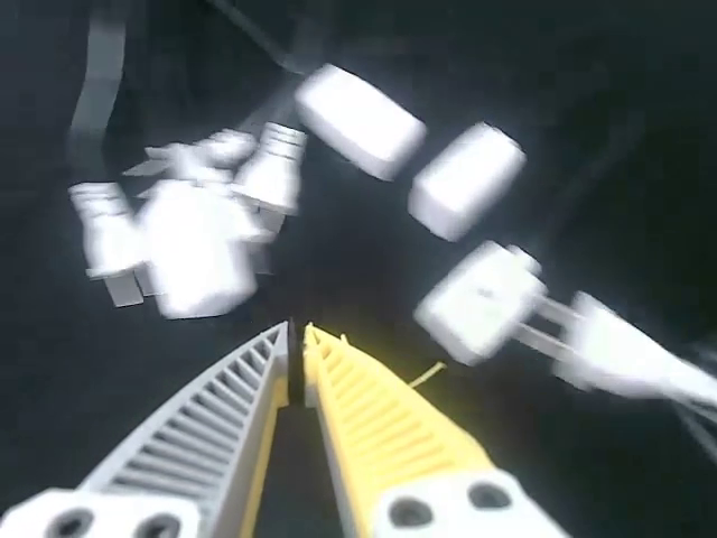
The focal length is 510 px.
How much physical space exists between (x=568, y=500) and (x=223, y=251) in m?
0.171

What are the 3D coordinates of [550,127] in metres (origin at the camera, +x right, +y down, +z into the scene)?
(0.109, -0.072, 0.273)

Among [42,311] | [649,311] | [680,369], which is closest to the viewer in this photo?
[680,369]

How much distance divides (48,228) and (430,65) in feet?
0.677

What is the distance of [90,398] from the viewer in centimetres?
20.0

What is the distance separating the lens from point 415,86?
0.895ft

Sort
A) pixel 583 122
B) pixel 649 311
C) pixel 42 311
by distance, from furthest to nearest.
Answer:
pixel 583 122
pixel 649 311
pixel 42 311

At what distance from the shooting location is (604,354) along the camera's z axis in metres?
0.135

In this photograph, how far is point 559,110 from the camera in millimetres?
278

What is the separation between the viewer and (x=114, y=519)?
0.066m

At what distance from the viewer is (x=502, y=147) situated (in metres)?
0.231

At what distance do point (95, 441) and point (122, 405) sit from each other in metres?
0.015

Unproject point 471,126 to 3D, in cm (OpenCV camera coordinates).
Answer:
(6.6, -7.2, 26.8)

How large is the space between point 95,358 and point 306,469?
0.095 metres

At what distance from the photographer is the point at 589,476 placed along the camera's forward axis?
211 millimetres

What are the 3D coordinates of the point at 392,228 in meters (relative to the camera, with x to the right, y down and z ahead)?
(0.022, -0.016, 0.241)

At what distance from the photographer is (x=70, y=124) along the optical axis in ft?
0.793

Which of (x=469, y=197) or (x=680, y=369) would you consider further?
(x=469, y=197)

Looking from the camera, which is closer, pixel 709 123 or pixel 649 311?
pixel 649 311

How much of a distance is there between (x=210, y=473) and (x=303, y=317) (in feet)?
0.467

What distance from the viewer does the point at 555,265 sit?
244 millimetres

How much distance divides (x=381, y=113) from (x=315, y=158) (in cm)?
3.8

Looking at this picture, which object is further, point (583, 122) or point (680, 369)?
point (583, 122)
